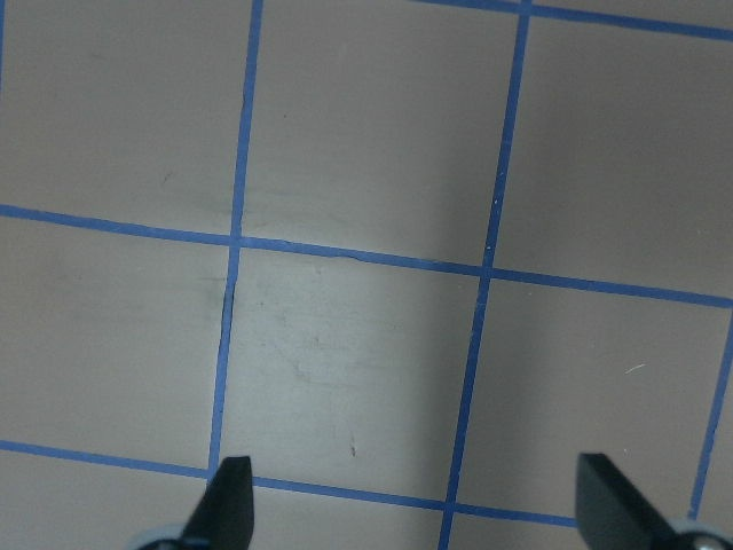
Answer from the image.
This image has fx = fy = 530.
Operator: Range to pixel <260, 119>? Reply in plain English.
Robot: Pixel <260, 119> is at a depth of 0.492 meters.
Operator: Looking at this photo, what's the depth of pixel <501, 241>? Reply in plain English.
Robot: Pixel <501, 241> appears at a camera distance of 0.499 meters.
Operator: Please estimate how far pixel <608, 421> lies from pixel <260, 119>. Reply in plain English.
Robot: The distance of pixel <608, 421> from pixel <260, 119> is about 0.441 meters.
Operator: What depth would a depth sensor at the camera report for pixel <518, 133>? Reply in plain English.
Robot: The distance from the camera to pixel <518, 133> is 0.488 meters.
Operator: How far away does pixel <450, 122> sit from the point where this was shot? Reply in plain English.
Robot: The z-distance from the camera to pixel <450, 122> is 0.488 meters.
